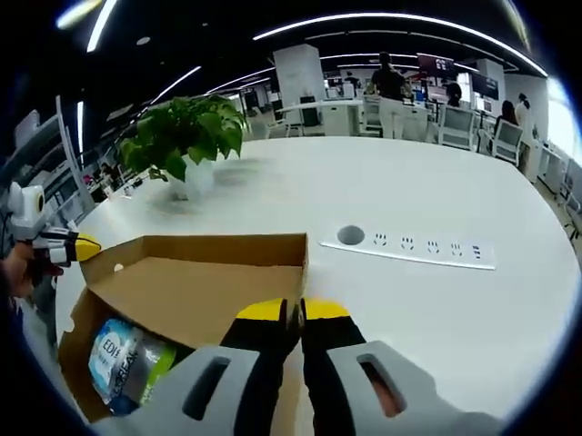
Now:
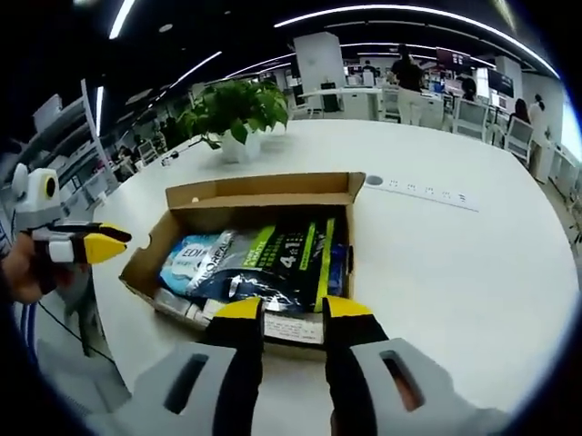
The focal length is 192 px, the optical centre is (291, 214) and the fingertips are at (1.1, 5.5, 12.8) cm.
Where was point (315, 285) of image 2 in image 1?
out of view
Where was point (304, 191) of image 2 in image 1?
[242, 259]
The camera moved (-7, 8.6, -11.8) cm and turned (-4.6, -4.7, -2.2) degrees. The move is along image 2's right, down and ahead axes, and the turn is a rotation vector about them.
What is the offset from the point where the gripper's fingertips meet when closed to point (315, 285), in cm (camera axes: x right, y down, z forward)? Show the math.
In image 1: out of view, so can't triangulate
Depth ≈ 15.5 cm
Right of the camera ≈ 2.0 cm
Down from the camera ≈ 6.1 cm
From the fingertips = (right, down, depth) − fingertips = (2.0, 6.1, 15.5) − (1.1, 5.5, 12.8) = (0.9, 0.6, 2.7) cm
If I closed now, would that point be between the fingertips? no
